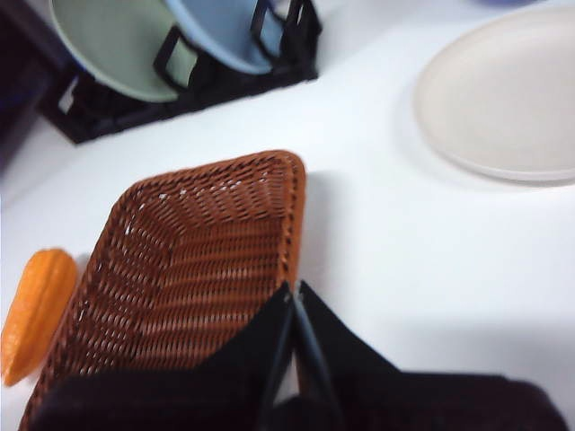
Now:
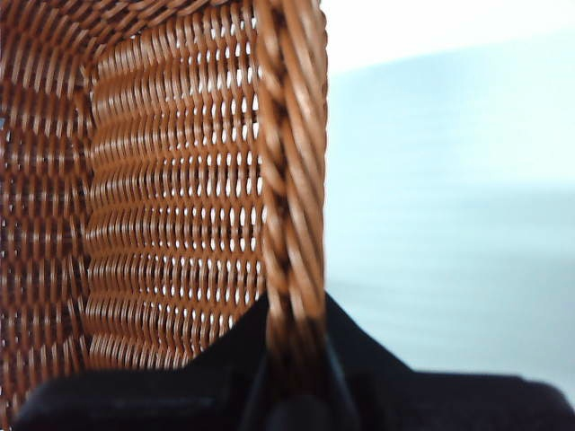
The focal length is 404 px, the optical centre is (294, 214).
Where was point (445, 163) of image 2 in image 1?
hidden
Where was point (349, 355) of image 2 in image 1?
on the gripper
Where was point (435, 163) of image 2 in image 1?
hidden
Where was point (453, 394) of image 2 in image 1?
on the gripper
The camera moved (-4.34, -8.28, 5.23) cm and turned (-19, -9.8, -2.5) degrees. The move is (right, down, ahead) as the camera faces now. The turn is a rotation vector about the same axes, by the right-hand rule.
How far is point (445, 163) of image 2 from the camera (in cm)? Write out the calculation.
In image 1: hidden, so can't triangulate
Estimated depth ≈ 30.4 cm
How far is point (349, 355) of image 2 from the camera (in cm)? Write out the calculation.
In image 1: it moves with the camera, so can't triangulate
Estimated depth ≈ 8.5 cm
